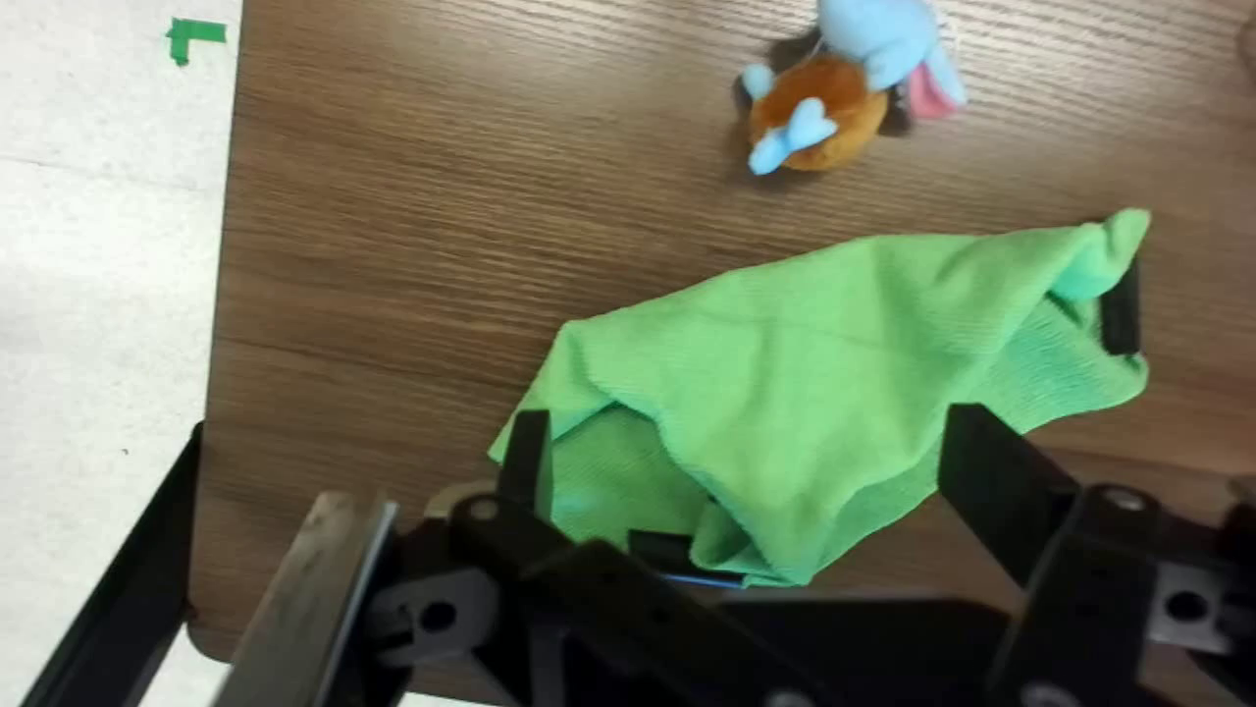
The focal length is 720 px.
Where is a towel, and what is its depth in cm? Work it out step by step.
Position in the image: (786, 363)
Edge pixels: (798, 255), (870, 534)
Size in the image = sqrt((870 - 798)**2 + (534 - 255)**2) = 288 px
Actual size ~ 11.7 cm
Distance from the camera = focal length * actual size / size in the image = 720 * 11.7 / 288 = 29.2 cm
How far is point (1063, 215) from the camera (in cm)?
29.4
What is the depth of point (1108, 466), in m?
0.315
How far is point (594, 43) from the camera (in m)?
0.282
